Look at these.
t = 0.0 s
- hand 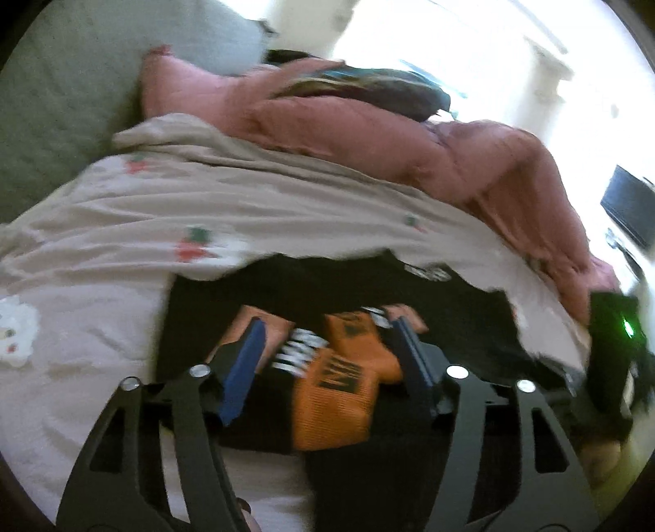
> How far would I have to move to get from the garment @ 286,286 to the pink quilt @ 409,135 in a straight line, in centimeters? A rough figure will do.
53
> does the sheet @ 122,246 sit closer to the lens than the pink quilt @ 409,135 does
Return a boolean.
True
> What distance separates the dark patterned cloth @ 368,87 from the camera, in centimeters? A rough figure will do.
54
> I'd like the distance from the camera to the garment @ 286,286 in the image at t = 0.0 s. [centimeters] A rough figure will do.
26
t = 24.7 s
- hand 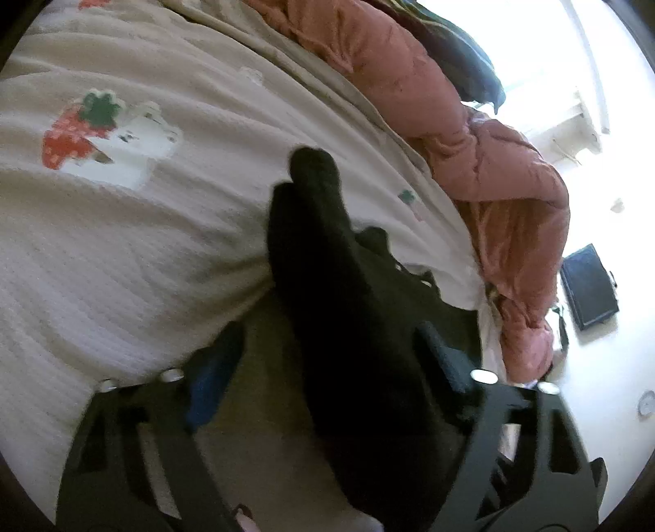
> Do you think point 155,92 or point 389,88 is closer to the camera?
point 155,92
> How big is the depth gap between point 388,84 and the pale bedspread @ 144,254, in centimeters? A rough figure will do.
24
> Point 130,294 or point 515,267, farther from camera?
point 515,267
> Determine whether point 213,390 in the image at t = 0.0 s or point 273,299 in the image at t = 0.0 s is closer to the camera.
point 213,390 in the image at t = 0.0 s
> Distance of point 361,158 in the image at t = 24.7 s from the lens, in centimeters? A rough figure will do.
33
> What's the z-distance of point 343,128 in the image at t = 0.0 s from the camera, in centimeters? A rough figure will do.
51
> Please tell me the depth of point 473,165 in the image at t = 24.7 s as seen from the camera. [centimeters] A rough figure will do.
46
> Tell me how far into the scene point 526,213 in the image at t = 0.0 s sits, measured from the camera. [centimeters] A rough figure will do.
58
